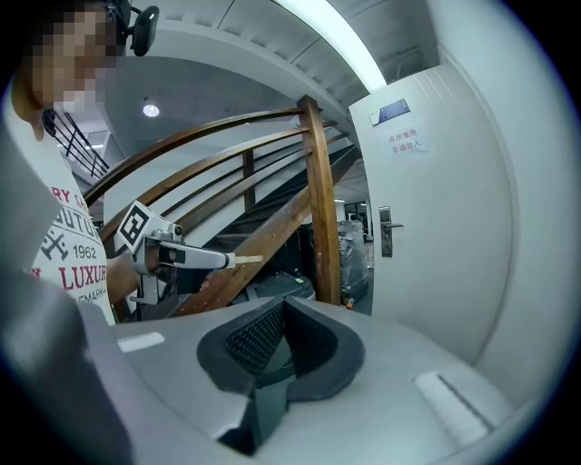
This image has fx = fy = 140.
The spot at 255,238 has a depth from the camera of 84.1 cm.
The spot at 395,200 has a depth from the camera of 72.5 cm.
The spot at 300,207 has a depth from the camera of 106.2 cm.
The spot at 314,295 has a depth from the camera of 84.6 cm.
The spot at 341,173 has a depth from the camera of 146.4 cm.
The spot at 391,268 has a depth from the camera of 78.2 cm.
